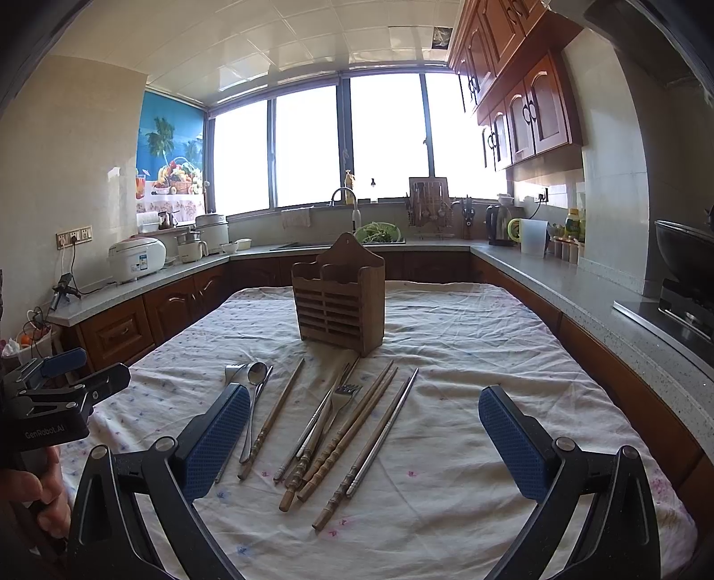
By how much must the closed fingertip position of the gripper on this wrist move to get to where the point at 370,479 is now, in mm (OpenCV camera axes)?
(5, 115, 77)

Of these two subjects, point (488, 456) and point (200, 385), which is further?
point (200, 385)

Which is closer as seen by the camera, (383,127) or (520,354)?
(520,354)

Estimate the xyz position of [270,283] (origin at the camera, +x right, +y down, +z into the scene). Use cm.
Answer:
(-55.4, -13.7, 158.7)

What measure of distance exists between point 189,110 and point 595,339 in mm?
2995

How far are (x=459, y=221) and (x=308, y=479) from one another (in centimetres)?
178.7

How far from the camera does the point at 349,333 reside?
1.417 ft

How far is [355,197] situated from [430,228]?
550mm

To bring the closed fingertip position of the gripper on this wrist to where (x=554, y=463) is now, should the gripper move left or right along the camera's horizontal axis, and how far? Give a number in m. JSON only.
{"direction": "right", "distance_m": 0.054}

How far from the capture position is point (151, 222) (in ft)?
4.706

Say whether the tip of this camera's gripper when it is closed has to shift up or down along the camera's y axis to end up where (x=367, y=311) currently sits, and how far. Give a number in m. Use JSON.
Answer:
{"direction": "up", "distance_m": 0.029}

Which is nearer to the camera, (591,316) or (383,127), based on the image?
(591,316)

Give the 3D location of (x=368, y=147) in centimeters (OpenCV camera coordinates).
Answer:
(4.4, -127.1, 193.8)

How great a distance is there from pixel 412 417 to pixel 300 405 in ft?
0.443

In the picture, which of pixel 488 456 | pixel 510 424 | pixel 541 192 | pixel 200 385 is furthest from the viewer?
pixel 541 192

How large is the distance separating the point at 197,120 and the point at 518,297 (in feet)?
9.365

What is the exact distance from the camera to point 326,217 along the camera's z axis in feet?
6.427

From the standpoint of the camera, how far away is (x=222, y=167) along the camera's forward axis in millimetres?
2124

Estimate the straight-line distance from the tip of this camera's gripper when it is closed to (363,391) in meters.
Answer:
0.222

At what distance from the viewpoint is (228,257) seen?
60.81 inches

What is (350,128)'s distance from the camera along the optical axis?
189.6 cm

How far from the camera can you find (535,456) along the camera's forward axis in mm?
61

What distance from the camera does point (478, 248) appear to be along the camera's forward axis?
4.093 feet

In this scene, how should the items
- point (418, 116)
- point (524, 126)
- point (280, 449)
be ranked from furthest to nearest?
point (418, 116) > point (524, 126) > point (280, 449)

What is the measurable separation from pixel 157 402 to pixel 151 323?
94.4 centimetres

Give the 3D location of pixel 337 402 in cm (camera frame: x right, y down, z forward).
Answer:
(-3.0, 11.3, 30.9)

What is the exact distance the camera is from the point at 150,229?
1.415 meters
